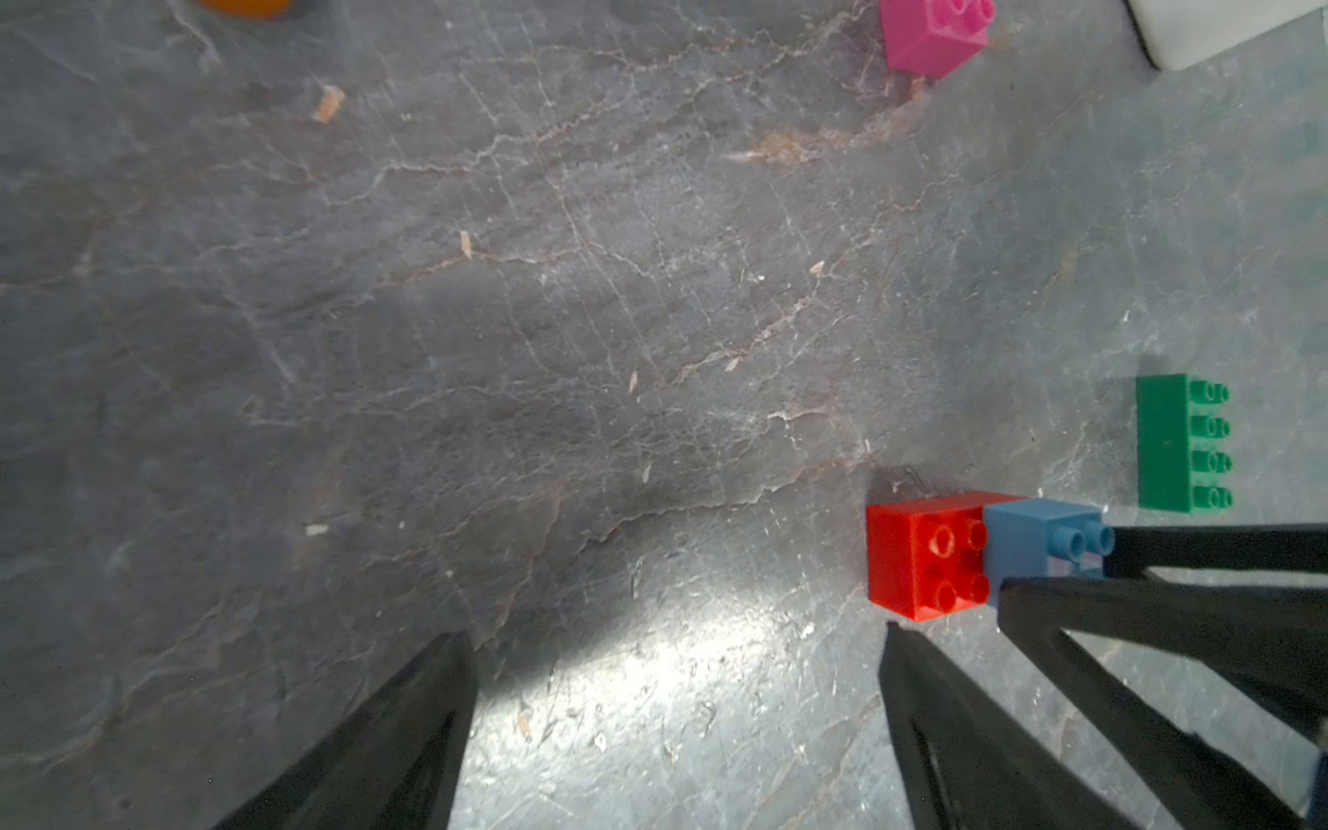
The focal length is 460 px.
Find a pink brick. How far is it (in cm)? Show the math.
Pixel: (934, 30)
Opposite edges: (884, 39), (987, 39)
Apparent span = 987 − 884 = 103 px
Real span ≈ 3.7 cm
Depth = focal length × real span / apparent span = 460 × 3.7 / 103 = 16.5 cm
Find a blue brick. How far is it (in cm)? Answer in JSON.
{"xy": [1048, 537], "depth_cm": 14.1}
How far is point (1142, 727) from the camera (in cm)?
12.0
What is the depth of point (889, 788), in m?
0.16
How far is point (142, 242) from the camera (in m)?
0.09
